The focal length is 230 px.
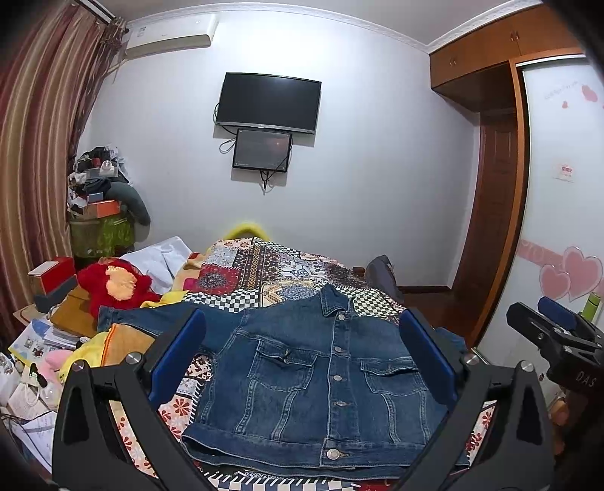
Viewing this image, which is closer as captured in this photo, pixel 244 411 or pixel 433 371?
pixel 433 371

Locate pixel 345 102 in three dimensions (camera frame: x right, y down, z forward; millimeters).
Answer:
(351, -1134, 1597)

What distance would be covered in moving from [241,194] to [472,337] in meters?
1.96

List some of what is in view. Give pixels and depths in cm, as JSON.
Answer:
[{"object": "denim jacket", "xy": [324, 382], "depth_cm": 38.0}, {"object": "red plush toy", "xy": [117, 283], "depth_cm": 57.0}]

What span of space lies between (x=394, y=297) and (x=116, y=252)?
217.6 centimetres

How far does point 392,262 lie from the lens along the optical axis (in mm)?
2055

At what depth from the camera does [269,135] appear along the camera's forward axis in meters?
1.53

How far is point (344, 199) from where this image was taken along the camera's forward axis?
5.992 ft

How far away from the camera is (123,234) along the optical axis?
1.40 metres

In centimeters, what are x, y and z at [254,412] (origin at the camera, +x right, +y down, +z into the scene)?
(-7.4, 25.9, 28.2)

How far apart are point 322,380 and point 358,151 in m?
1.72

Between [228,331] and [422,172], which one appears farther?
[422,172]

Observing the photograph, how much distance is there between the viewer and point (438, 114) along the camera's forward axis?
1703 millimetres

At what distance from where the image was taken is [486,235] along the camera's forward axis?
1.72 meters

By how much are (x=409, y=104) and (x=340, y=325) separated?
2.02 metres

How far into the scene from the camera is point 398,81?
5.171ft

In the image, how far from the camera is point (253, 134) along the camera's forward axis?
59.55 inches

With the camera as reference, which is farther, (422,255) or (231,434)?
(422,255)
